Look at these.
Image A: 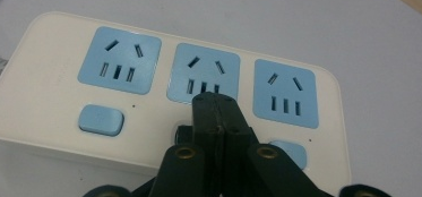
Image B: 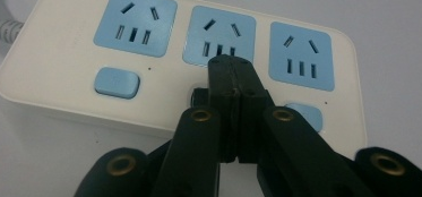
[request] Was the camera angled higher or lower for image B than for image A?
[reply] Lower
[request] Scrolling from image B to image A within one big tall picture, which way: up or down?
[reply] Up
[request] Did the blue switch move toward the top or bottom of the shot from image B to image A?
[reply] Bottom
